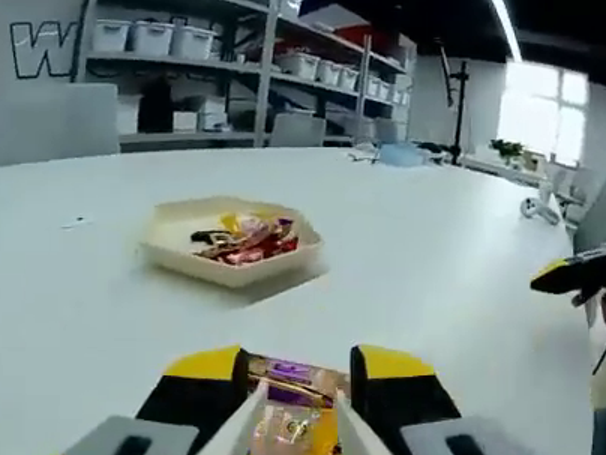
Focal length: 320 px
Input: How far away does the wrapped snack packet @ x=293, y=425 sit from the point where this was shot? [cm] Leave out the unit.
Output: 14.0
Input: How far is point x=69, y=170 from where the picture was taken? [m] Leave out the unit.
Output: 0.636
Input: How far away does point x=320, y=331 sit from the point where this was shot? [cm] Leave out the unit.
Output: 25.0
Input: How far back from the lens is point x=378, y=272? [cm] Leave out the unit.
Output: 36.0
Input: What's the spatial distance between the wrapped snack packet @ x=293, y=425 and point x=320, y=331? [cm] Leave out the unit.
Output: 11.2
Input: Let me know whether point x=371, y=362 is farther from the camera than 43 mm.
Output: yep
